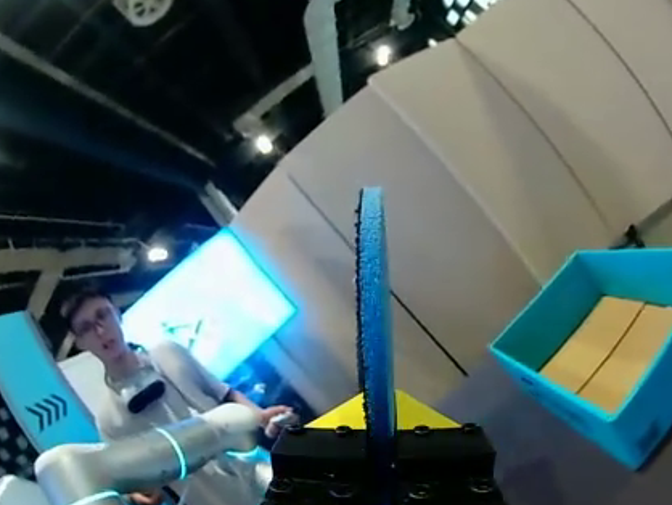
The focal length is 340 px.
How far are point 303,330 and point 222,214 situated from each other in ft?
14.98

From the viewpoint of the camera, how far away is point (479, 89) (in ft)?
5.77

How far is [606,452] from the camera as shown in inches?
12.08

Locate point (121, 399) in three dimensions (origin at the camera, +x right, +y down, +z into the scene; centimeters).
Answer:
(-70.3, 44.5, 84.6)

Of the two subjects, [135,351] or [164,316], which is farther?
[164,316]

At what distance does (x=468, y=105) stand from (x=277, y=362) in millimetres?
1983

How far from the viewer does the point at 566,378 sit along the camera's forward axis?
19.96 inches

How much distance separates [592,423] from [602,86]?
2.16 m

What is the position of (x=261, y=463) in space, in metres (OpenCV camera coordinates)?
(-0.169, 0.427, 0.588)

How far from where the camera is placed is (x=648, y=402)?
9.29 inches

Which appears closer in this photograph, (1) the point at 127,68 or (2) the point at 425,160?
(2) the point at 425,160

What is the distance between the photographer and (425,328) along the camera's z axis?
1.85m

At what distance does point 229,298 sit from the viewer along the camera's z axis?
5.905 ft

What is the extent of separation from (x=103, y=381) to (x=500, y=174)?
6.769 feet

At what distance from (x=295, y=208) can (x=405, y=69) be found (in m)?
1.02

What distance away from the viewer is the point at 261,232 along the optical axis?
200.8cm

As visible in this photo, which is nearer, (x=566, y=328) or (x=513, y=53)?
(x=566, y=328)

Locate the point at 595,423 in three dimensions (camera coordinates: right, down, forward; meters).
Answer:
(0.312, 0.212, 0.285)

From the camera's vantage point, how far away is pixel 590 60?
140.5 centimetres

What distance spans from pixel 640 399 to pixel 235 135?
6.52 metres

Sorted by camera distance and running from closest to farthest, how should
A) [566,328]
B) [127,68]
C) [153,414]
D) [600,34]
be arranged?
1. [566,328]
2. [153,414]
3. [600,34]
4. [127,68]

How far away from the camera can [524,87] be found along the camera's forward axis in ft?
5.62

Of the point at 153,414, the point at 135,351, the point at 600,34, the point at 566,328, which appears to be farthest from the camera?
the point at 600,34
